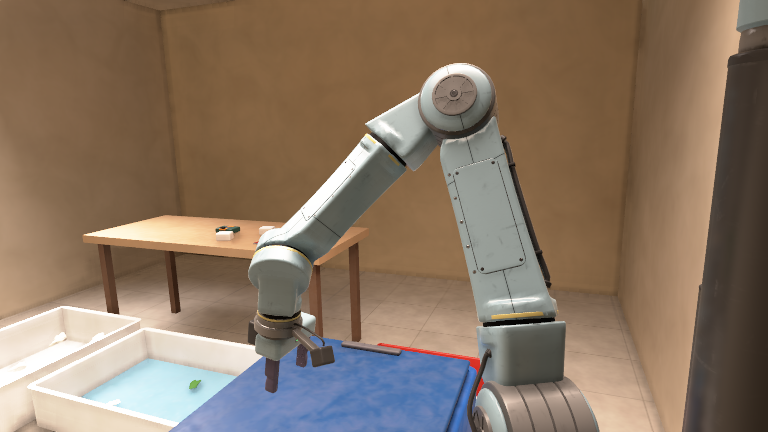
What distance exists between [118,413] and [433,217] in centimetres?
291.5

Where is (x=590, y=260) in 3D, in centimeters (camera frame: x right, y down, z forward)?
(174.8, 37.7, 389.4)

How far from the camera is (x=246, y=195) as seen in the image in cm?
498.9

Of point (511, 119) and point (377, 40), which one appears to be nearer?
point (511, 119)

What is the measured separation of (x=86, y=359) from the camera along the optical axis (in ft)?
8.321

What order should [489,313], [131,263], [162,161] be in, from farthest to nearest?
[162,161] → [131,263] → [489,313]

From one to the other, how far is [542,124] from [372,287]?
203.9 centimetres

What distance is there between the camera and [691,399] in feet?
0.934

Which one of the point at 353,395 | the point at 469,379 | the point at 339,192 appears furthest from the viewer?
the point at 469,379

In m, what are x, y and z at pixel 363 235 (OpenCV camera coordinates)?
(-0.133, 0.127, 2.989)

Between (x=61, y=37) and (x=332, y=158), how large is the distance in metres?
2.540

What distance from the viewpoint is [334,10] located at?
4256mm

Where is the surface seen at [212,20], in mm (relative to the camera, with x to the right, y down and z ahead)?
(-1761, -2007, 4724)

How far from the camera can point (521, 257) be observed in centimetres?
53.1

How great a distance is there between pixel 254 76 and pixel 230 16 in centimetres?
64.0

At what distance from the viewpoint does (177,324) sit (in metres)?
3.485

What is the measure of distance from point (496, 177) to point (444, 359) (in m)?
1.101

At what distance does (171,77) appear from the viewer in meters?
5.037

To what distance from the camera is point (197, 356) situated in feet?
9.096

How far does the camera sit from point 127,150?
4.638 metres

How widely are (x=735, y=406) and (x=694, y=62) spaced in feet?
7.369

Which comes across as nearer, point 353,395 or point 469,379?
point 353,395
